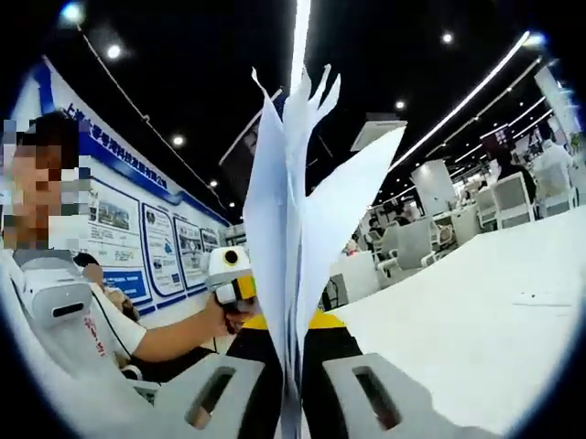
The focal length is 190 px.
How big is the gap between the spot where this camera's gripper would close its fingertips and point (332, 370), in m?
0.062

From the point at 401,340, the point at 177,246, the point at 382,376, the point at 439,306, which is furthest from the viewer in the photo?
the point at 177,246

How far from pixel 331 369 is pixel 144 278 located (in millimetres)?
2097

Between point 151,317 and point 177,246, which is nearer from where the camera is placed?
point 151,317

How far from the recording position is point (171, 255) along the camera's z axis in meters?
2.153

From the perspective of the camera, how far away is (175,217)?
254.1 cm

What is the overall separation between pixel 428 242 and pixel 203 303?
313.2cm

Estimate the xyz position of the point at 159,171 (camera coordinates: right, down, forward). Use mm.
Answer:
(-1969, -748, 2268)

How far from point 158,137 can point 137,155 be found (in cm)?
48.0

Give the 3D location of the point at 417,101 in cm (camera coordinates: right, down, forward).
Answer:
(236.1, -230.3, 253.5)

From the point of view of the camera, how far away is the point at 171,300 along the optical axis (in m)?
1.800

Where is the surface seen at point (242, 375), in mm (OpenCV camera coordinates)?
(-23, 70, 65)

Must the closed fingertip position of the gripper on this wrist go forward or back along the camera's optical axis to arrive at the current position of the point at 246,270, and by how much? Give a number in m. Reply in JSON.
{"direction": "forward", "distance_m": 0.173}

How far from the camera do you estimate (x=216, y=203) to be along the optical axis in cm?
485.4

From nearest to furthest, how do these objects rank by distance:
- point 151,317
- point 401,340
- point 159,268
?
point 401,340 < point 151,317 < point 159,268

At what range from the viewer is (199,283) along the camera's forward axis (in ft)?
8.959

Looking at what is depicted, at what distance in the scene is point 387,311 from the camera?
1.317ft

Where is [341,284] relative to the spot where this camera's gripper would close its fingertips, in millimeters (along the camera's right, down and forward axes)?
(505, 614, 1804)

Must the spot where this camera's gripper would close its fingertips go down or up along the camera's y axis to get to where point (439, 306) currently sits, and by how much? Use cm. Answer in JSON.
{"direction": "down", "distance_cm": 12.7}

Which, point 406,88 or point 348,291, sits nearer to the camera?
point 348,291

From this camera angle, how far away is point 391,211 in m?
4.622

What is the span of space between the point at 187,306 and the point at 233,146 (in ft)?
7.253

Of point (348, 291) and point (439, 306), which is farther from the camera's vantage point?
point (348, 291)

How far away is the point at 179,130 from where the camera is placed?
220.3cm

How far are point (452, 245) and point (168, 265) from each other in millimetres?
4417

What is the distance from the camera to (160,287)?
168.0 centimetres

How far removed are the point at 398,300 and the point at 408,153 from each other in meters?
5.111
